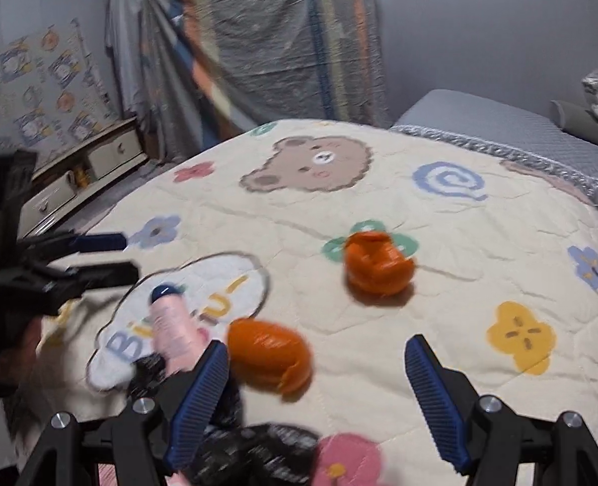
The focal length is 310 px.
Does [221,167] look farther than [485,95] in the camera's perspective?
No

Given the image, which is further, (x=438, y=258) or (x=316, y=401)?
(x=438, y=258)

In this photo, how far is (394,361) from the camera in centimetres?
20.0

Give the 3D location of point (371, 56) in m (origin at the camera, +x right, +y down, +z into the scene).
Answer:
(0.349, -0.953, 1.336)

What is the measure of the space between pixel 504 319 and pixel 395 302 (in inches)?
3.69

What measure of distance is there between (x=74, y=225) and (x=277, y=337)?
2.266 metres

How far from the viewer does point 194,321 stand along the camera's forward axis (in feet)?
0.835

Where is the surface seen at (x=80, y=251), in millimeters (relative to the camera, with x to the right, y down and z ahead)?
(-208, 4, 241)

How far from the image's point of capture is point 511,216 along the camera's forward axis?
30.7 cm

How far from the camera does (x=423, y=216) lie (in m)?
0.333

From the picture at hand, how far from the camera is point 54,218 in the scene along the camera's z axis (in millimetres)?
1771

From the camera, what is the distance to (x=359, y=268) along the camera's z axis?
9.89 inches

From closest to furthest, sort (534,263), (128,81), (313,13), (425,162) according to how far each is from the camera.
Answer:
(534,263) → (425,162) → (313,13) → (128,81)

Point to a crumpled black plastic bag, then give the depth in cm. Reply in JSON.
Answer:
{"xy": [261, 471], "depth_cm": 13.3}

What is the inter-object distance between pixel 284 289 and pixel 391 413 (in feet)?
0.477

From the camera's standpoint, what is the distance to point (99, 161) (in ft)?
6.833

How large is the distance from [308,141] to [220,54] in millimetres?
1480

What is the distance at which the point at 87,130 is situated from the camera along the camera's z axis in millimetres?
1982
